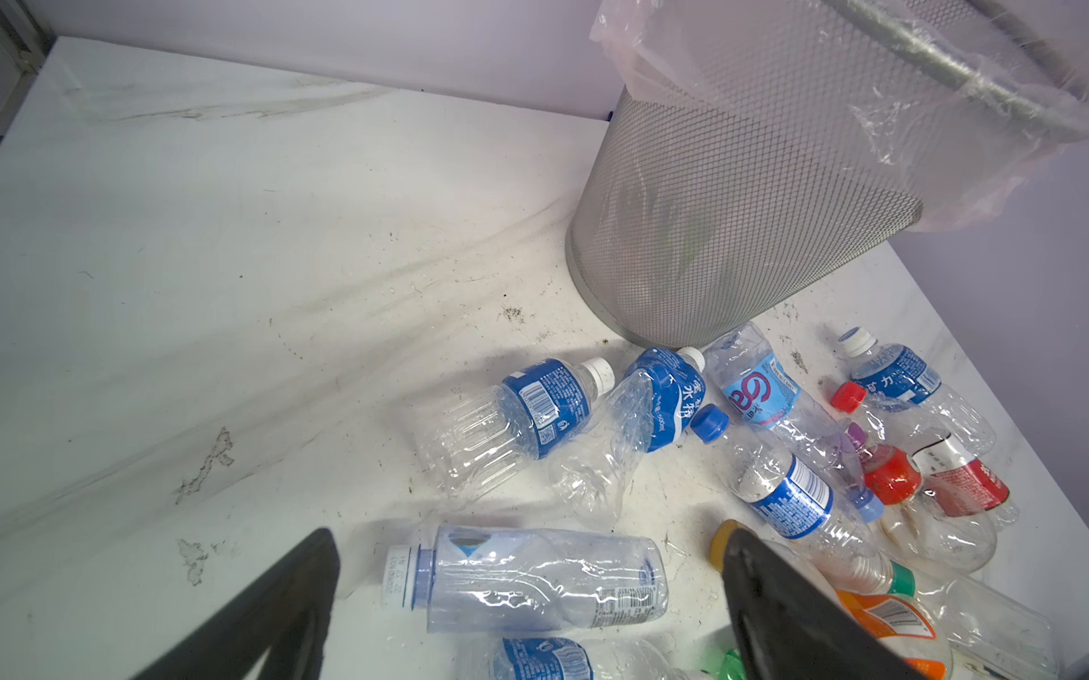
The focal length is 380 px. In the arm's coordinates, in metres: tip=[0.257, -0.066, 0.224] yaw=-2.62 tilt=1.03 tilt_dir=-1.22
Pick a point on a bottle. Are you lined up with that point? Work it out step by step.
Bottle: at (493, 579)
Spot straight below the gripper: (457, 572)
Offset right in the image ≈ 0.023 m
Offset up in the image ≈ -0.004 m
Image right, in the arm's axes = (cos(yaw), sin(yaw)) = (cos(-2.62), sin(-2.62)) = (-0.867, -0.498)
Image up, in the arm's axes = (-sin(yaw), cos(yaw)) = (0.498, -0.867)
Move = offset right · image right + offset up · image up = 0.023 · (-0.867, -0.498) + (-0.004) · (0.498, -0.867) = (-0.022, -0.008) m
Goal = tip + move = (0.257, -0.066) + (-0.022, -0.008) = (0.235, -0.074) m
Length of the move = √((-0.022)² + (-0.008)²) = 0.023 m
Lined up (within 0.02 m)? 0.023 ≥ 0.02, so no
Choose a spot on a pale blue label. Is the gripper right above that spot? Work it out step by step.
Pale blue label: at (765, 392)
Spot straight below the gripper: (457, 572)
Offset right in the image ≈ 0.272 m
Offset up in the image ≈ 0.133 m
Image right, in the arm's axes = (cos(yaw), sin(yaw)) = (cos(-2.62), sin(-2.62)) = (-0.867, -0.498)
Image up, in the arm's axes = (-sin(yaw), cos(yaw)) = (0.498, -0.867)
Move = offset right · image right + offset up · image up = 0.272 · (-0.867, -0.498) + 0.133 · (0.498, -0.867) = (-0.170, -0.251) m
Goal = tip + move = (0.257, -0.066) + (-0.170, -0.251) = (0.087, -0.317) m
Length of the move = √((-0.170)² + (-0.251)²) = 0.303 m
Lined up (within 0.02 m)? 0.303 ≥ 0.02, so no
